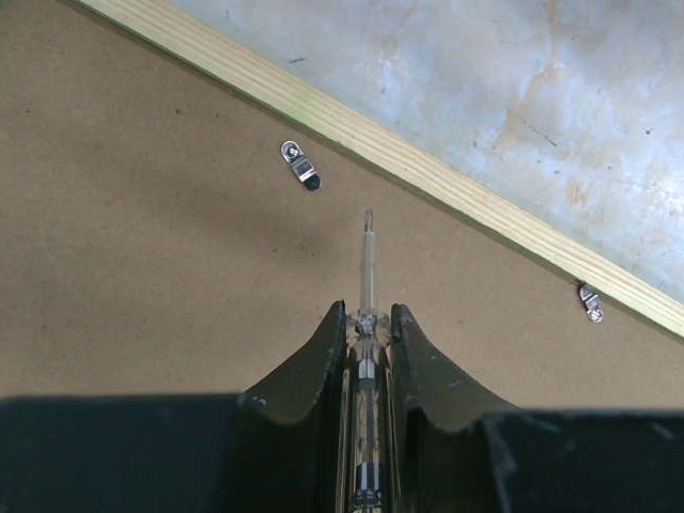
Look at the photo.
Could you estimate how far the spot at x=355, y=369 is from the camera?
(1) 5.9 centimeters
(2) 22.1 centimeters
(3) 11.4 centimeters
(3) 11.4 centimeters

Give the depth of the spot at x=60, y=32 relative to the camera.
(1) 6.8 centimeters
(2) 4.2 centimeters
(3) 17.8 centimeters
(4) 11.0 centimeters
(3) 17.8 centimeters

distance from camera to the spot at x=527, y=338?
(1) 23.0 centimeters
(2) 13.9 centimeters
(1) 23.0 centimeters

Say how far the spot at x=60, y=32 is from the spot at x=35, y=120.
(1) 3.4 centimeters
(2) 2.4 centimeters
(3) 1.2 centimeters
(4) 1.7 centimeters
(1) 3.4 centimeters

